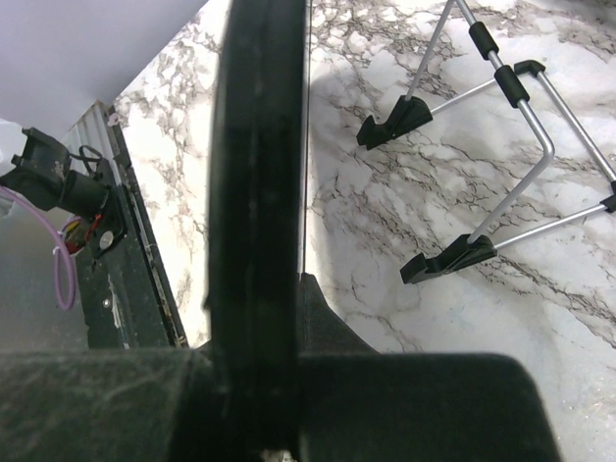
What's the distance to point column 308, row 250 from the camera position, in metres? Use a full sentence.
The camera is separated from point column 308, row 250 by 0.393 metres.

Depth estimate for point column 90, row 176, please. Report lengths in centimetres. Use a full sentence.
Seen from the camera, point column 90, row 176 lies at a depth of 66.0 centimetres.

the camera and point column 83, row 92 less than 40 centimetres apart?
No

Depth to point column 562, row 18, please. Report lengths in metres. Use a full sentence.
Seen from the camera, point column 562, row 18 lies at a depth of 0.344 metres.

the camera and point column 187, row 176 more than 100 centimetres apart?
No

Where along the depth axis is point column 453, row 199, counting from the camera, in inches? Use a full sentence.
Seen from the camera, point column 453, row 199 lies at a depth of 13.2 inches.

